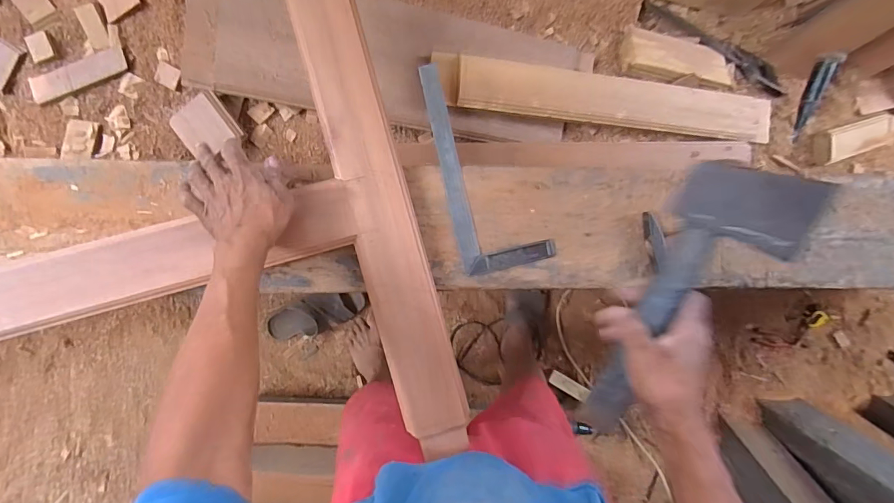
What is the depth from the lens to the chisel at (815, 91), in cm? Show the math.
Opposite edges: (840, 52), (792, 141)
Physical span across the line of sight ≈ 20.8 cm
Apparent span = √((840 - 792)² + (141 - 52)²) = 101 px
Focal length ≈ 440 px
Depth = focal length · physical span / apparent span = 440 · 20.8 / 101 = 90.6 cm
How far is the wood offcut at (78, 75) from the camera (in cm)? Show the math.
Opposite edges: (31, 94), (125, 56)
Physical span across the line of sight ≈ 16.8 cm
Apparent span = √((125 - 31)² + (94 - 56)²) = 101 px
Depth = focal length · physical span / apparent span = 440 · 16.8 / 101 = 73.2 cm
